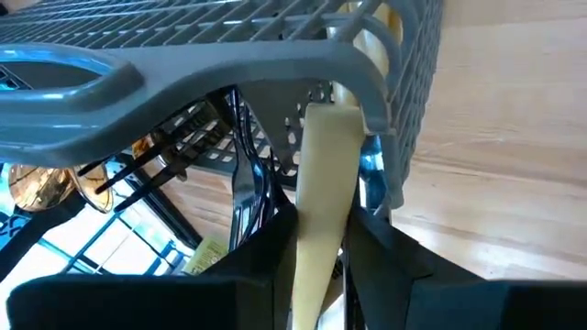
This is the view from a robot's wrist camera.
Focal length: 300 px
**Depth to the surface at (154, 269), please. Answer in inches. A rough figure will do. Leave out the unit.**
146

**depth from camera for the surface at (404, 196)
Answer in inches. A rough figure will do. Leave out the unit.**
13

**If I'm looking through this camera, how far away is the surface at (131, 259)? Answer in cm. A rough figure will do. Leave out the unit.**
349

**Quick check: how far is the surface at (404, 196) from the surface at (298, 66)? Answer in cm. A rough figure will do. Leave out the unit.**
30

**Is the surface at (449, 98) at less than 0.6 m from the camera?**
yes

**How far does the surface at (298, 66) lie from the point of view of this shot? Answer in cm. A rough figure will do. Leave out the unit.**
6

